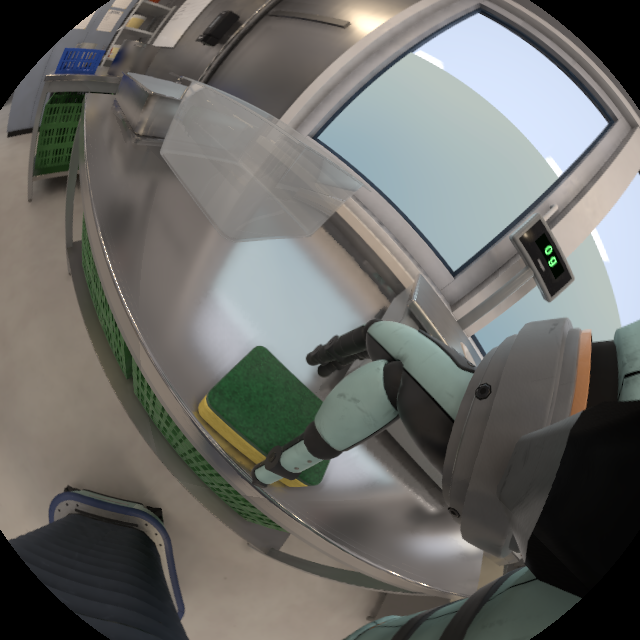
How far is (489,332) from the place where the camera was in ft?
1.899

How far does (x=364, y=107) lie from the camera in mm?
501

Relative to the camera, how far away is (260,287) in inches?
10.06

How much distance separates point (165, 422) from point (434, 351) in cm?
67.0

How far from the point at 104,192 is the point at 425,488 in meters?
0.551

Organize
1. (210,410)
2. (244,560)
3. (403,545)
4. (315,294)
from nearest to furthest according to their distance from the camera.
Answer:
(210,410)
(403,545)
(315,294)
(244,560)

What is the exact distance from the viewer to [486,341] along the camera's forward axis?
59.1 centimetres

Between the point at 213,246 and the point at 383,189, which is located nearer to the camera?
the point at 213,246

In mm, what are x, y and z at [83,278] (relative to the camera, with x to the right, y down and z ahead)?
(-1011, -177, 600)

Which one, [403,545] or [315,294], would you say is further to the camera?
[315,294]

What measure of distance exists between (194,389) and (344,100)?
85.0 cm

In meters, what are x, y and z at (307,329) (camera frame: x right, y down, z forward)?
(-0.015, 0.011, 0.268)

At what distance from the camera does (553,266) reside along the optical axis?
0.303m

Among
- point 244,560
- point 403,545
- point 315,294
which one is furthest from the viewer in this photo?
point 244,560

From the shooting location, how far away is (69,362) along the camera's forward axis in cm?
54.5

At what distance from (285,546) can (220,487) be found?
63.5 centimetres

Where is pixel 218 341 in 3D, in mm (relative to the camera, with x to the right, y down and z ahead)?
(-85, 18, 180)

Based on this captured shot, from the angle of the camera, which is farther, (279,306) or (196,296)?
(279,306)

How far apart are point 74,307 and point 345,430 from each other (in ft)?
4.350

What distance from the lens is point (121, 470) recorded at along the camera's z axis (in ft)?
1.650

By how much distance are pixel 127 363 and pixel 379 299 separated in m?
0.742

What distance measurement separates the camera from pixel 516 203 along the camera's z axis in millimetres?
421

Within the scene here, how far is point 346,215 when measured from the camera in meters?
0.564
